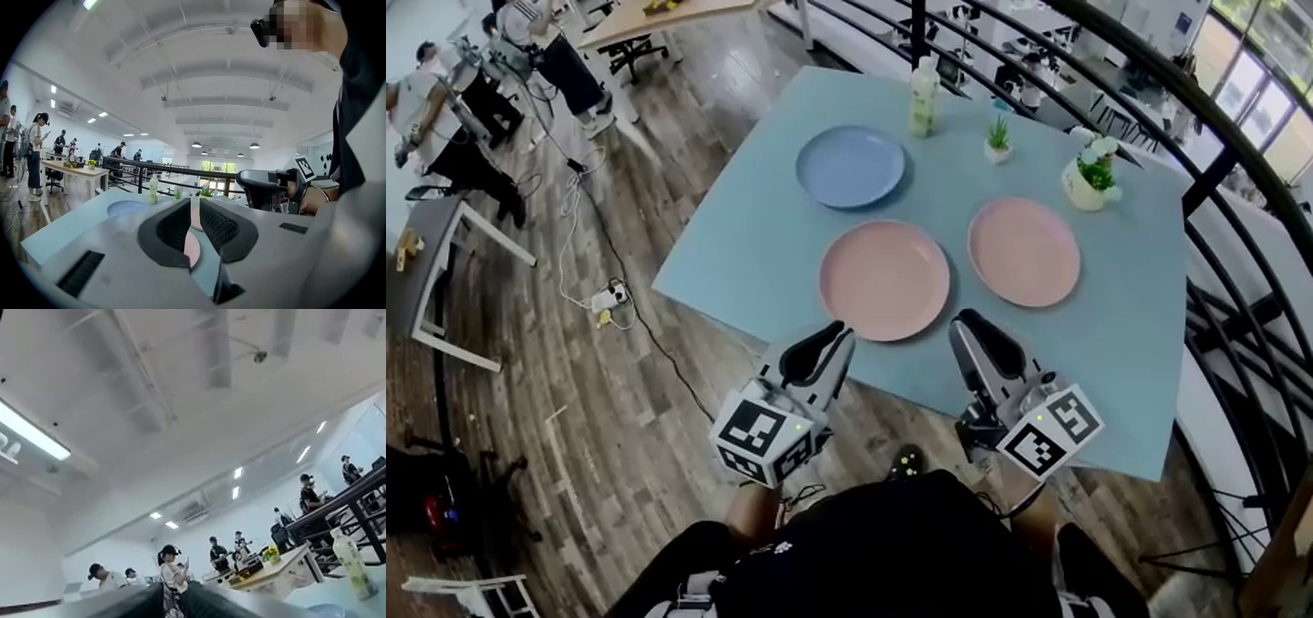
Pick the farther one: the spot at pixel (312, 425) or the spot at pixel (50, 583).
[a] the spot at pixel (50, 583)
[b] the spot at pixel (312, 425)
[b]
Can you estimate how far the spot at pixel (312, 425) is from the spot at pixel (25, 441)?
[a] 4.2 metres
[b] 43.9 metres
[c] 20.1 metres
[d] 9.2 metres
[a]
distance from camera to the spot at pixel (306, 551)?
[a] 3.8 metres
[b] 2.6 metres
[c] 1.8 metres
[c]
